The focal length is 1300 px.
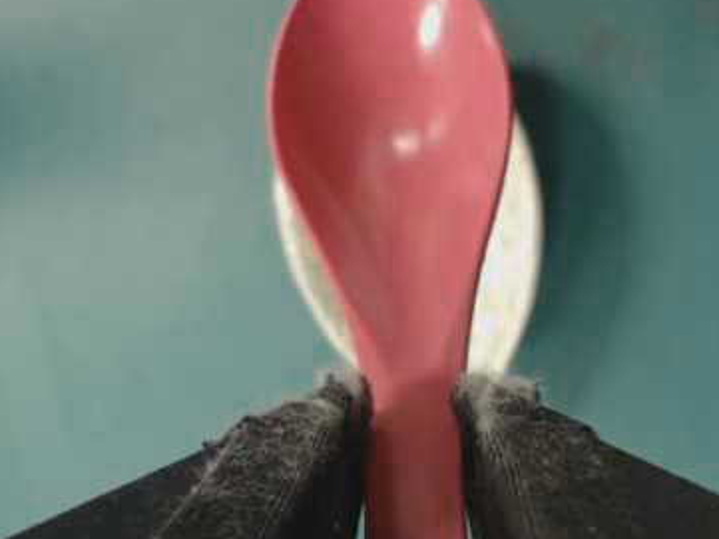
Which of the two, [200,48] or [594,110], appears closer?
[594,110]

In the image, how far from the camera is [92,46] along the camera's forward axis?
0.355 metres

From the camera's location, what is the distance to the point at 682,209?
302 millimetres

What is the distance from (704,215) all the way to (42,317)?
0.598 feet

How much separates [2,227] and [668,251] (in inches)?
7.24

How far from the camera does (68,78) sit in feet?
1.176

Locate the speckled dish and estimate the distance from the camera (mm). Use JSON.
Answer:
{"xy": [512, 267], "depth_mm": 297}

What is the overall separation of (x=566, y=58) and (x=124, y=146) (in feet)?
0.398

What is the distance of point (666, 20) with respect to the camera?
302 millimetres

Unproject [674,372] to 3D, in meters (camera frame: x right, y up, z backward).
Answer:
(0.075, -0.025, -0.304)

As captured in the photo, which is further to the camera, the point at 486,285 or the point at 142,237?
the point at 142,237

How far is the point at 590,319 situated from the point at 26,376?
16.1cm

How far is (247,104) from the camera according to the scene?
0.340m

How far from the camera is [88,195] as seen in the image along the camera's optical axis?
1.174 feet

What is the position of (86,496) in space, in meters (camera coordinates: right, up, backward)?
(-0.076, -0.064, -0.363)

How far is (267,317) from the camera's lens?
34.1 cm

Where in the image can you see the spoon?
[391, 116]

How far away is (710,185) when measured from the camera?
299 millimetres
